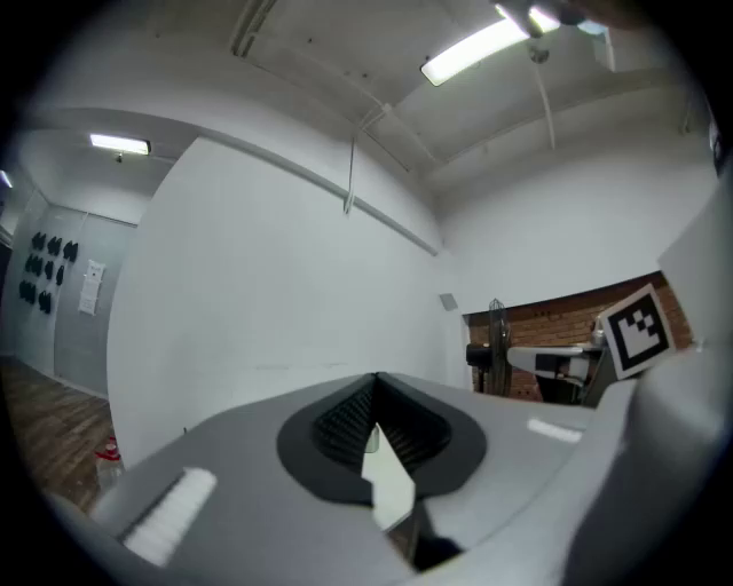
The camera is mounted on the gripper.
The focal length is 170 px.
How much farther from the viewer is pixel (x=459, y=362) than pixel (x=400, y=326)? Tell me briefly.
Approximately 1.2 ft.
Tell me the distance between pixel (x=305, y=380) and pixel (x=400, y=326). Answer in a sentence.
The distance is about 2.4 ft.
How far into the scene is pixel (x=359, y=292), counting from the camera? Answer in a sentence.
It's roughly 3.4 ft from the lens.
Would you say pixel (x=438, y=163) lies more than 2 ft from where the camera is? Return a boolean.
true
